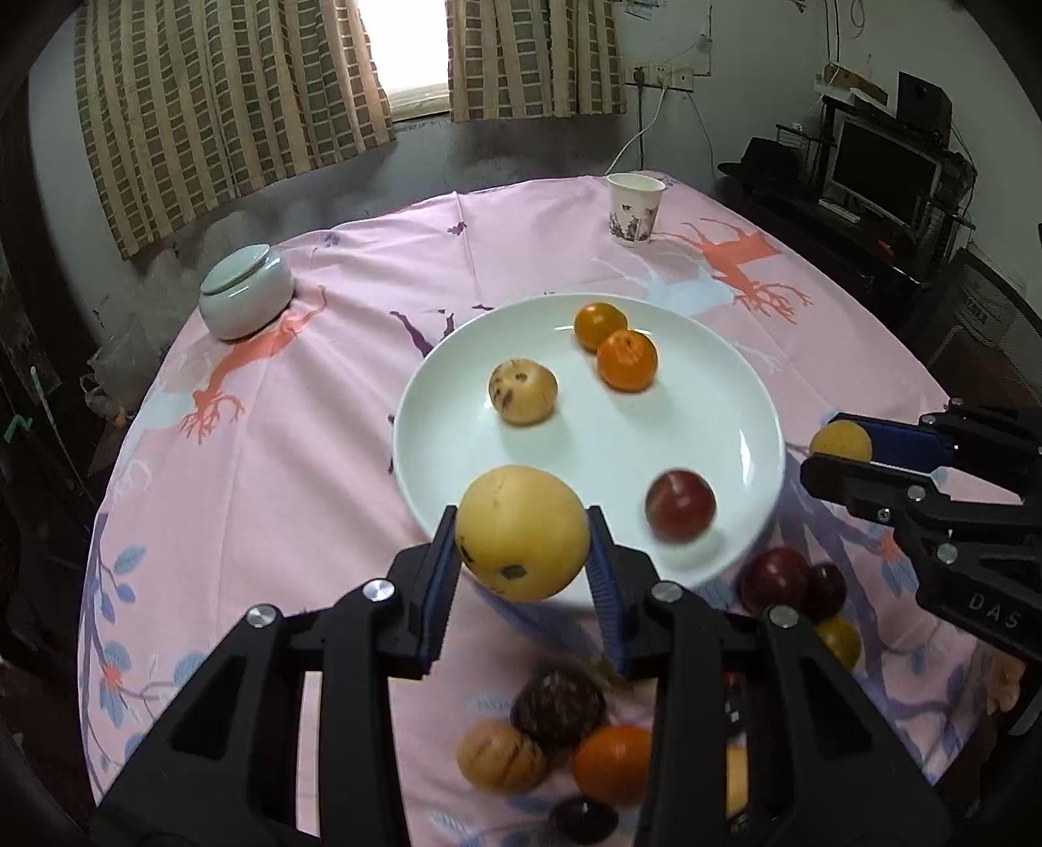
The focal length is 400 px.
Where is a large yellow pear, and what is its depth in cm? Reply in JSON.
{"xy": [521, 531], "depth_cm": 9.3}
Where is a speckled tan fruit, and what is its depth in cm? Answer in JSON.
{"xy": [522, 392], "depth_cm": 25.9}
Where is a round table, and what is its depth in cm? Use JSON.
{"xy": [273, 404], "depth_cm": 32.1}
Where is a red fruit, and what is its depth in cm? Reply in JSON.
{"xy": [679, 505], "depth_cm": 19.2}
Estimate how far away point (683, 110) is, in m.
0.93
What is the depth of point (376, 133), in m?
0.80
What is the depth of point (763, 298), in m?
0.36
